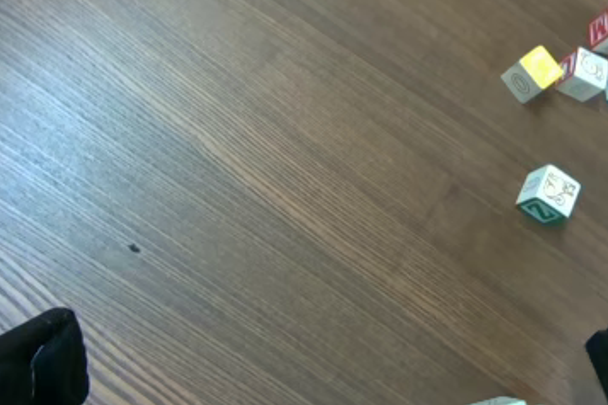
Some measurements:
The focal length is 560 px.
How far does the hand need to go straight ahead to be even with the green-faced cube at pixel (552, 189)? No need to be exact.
28 cm.
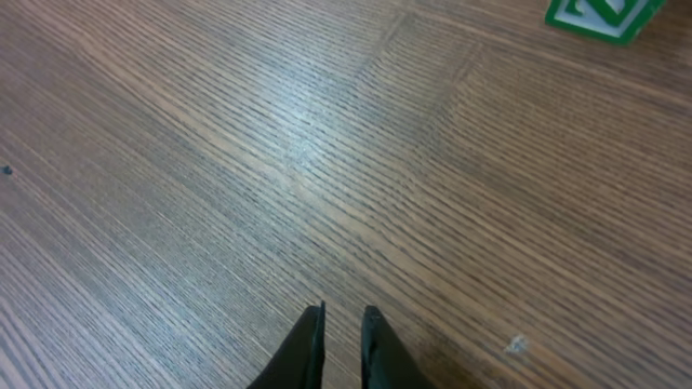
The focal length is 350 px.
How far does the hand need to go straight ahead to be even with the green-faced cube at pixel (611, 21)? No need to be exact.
6 cm.
